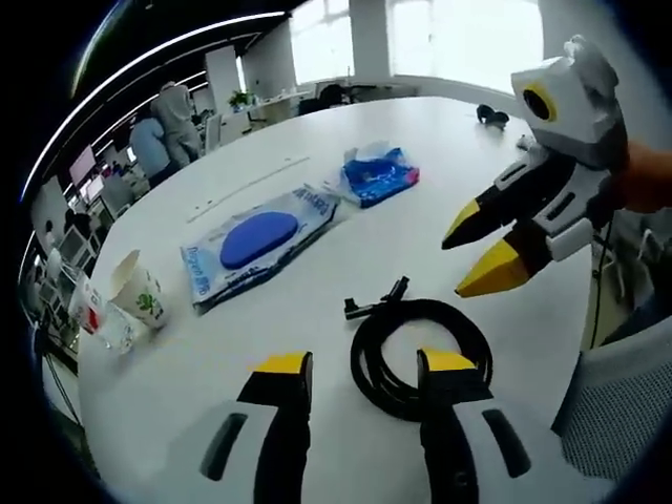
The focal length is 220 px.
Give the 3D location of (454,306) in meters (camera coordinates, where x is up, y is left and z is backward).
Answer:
(-0.044, -0.089, -0.188)

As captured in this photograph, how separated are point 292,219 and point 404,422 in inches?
10.00

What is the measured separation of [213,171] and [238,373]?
1.946 ft

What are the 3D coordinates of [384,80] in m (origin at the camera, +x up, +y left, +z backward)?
(2.174, -0.329, -2.055)

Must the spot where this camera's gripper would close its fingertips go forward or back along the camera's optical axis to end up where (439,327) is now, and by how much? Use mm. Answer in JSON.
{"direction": "forward", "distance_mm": 51}

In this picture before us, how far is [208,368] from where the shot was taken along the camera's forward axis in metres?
0.157

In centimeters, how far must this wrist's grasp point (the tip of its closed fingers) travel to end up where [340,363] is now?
5.2

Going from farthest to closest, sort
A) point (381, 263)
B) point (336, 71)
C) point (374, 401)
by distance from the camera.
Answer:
1. point (336, 71)
2. point (381, 263)
3. point (374, 401)

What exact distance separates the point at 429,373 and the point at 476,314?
0.121 meters

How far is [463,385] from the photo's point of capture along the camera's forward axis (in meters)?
0.073

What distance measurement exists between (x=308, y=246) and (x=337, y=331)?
11.4 cm

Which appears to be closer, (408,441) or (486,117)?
(408,441)

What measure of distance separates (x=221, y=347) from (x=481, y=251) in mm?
297

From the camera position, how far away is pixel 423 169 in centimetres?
37.2

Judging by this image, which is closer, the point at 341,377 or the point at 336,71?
the point at 341,377

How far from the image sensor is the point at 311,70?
2.766m

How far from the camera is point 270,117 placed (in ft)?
10.098

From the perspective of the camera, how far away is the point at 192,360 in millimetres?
161

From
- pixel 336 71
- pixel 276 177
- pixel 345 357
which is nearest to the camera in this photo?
pixel 345 357

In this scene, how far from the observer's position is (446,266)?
8.66 inches

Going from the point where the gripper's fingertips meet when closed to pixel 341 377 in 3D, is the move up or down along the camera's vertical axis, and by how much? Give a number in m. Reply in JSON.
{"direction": "down", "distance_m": 0.041}

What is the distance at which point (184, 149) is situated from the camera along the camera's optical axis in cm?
164.5

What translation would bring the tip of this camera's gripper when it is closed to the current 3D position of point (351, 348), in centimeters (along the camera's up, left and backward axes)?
(-1.9, 0.3, -3.9)

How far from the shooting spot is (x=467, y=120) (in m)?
0.711

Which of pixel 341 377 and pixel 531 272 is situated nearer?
pixel 531 272

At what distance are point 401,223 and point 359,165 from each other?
0.112 m

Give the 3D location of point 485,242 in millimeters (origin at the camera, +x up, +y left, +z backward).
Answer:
(20, -156, -239)
